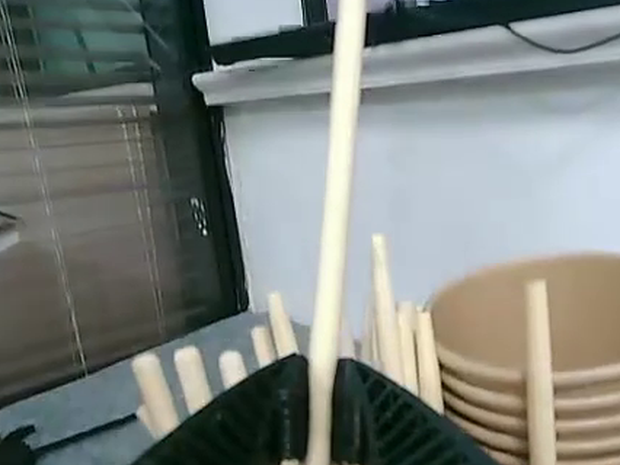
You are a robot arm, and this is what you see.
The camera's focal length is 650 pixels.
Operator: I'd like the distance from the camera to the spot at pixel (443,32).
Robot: Around 458mm.
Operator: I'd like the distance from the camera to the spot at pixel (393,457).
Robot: Around 95mm.
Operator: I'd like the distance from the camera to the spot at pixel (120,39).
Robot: Around 686mm.
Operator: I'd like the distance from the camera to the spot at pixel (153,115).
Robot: Around 713mm.
